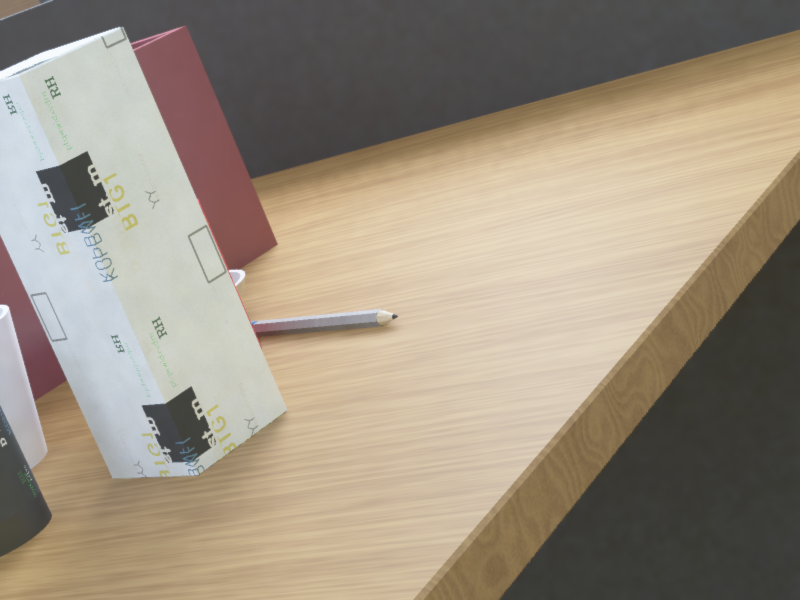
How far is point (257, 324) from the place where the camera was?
106.2 cm

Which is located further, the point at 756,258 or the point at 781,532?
the point at 781,532

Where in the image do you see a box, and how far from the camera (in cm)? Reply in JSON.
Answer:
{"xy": [125, 265], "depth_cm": 84.2}

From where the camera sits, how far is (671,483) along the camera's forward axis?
1.535 m

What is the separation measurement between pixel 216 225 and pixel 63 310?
1.294ft

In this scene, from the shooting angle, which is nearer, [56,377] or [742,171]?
[742,171]

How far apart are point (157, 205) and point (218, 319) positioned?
0.212 ft

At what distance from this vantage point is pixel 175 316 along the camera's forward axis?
86.1 centimetres

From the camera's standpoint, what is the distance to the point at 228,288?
0.886m

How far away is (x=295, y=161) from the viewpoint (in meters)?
1.584

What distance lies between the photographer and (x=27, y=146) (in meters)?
0.830

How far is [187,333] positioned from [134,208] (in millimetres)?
66

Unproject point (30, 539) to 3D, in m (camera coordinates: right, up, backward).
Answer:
(-0.179, -0.116, -0.869)

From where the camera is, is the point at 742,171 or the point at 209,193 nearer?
the point at 742,171

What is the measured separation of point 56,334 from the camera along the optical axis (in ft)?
2.899

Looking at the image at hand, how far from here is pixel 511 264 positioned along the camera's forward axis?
1007 mm

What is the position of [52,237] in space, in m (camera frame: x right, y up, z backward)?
(-0.165, 0.030, -0.849)

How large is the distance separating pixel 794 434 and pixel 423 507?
0.805m
